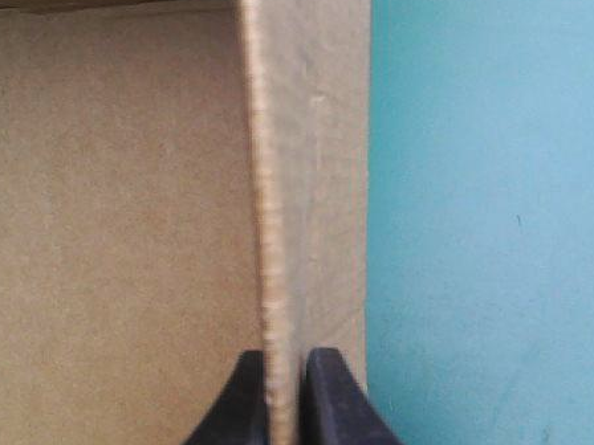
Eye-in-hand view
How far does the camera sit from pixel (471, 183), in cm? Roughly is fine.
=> 48
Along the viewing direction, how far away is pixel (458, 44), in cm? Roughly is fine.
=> 52
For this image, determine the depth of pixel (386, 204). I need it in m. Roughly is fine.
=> 0.49
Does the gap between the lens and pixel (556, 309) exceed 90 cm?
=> No
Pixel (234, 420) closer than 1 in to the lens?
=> No
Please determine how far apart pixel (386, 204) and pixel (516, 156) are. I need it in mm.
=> 98
